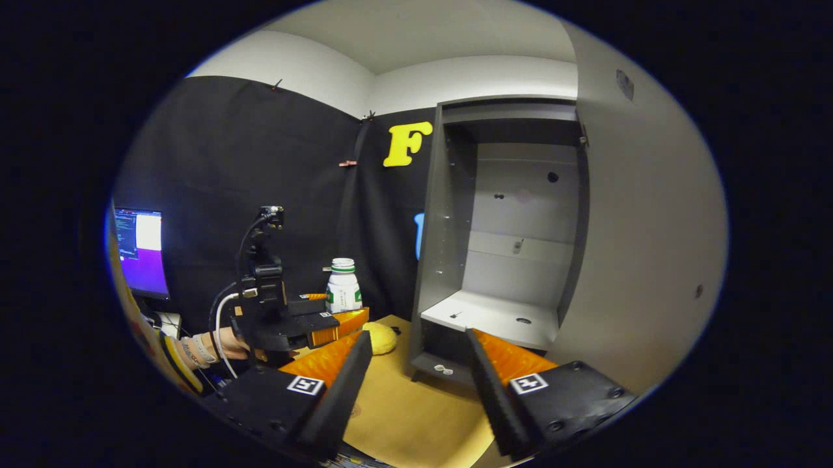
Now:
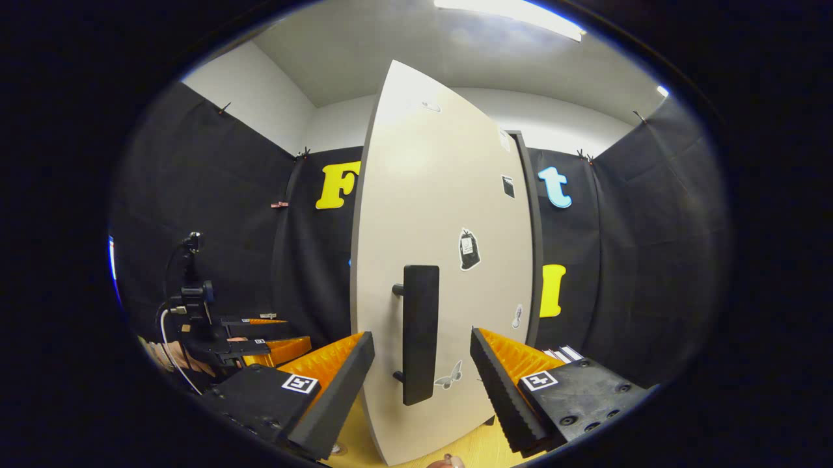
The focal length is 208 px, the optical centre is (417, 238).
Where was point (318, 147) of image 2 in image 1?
[383, 109]
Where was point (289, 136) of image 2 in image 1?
[352, 102]
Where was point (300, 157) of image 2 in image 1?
[366, 120]
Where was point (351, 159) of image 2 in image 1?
[417, 120]
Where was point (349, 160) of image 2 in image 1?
[416, 121]
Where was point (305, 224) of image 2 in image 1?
[373, 181]
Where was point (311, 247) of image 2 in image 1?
[379, 203]
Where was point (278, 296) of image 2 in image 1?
[343, 249]
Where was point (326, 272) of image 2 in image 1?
[392, 228]
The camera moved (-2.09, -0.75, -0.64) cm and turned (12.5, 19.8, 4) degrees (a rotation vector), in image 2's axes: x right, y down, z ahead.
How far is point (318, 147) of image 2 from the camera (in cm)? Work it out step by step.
Match in image 1: (383, 109)
Lens distortion: too large to triangulate
Depth ≈ 132.8 cm
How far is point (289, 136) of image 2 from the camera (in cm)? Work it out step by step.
Match in image 1: (352, 102)
Lens distortion: too large to triangulate
Depth ≈ 120.9 cm
